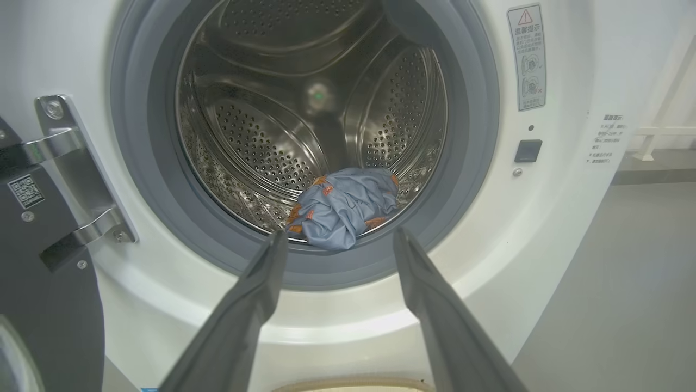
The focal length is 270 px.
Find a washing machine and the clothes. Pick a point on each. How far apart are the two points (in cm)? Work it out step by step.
Washing machine: pixel (560, 228), depth: about 27.7 cm
Clothes: pixel (345, 206), depth: about 36.1 cm
Difference in the image plane: about 23.1 cm
Depth difference = 36.1 - 27.7 = 8.4 cm
Total distance = sqrt(difference in the image plane^2 + depth difference^2) = sqrt(23.1^2 + 8.4^2) = 24.6 cm
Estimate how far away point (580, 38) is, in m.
0.193
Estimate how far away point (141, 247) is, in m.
0.263
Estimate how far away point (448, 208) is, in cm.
27.3
